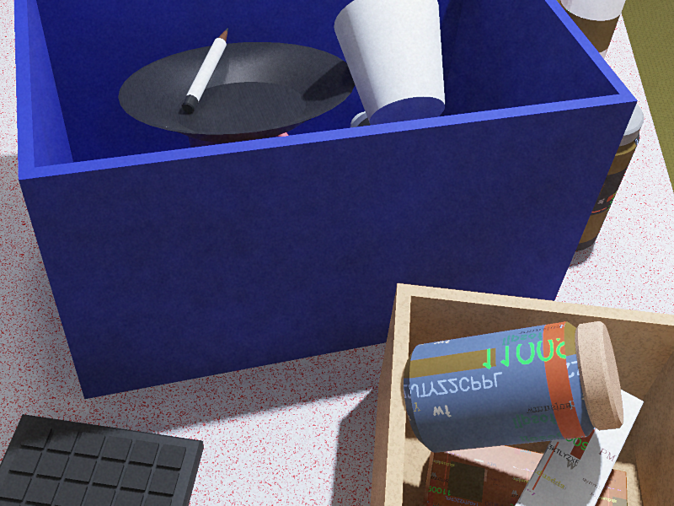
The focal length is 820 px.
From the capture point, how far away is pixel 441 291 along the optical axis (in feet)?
1.777

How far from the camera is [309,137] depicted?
483 millimetres

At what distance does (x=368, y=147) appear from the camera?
19.51 inches

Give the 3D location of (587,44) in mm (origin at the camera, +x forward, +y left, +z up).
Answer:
(569, -174, 144)

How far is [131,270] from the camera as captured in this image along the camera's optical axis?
0.519 m

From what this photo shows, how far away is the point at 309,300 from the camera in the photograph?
592 mm

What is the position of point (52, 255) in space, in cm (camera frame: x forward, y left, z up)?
(49.1, 17.0, -0.1)

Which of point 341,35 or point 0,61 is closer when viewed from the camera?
point 341,35

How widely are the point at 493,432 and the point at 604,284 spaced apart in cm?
30.1

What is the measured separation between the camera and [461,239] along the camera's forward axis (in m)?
0.587

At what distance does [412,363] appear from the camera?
0.484 metres

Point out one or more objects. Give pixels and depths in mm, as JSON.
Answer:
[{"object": "jar", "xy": [513, 387], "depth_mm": 452}, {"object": "plate", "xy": [238, 91], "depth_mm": 643}, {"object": "pen", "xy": [205, 73], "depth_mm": 628}, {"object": "cup", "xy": [394, 57], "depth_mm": 558}]

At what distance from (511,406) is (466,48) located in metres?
0.406

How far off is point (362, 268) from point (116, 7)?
29.5 cm

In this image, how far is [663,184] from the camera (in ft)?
2.658

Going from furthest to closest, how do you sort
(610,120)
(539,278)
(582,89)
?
(539,278) → (582,89) → (610,120)

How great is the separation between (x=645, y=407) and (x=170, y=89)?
426 mm

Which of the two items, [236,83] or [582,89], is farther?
[236,83]
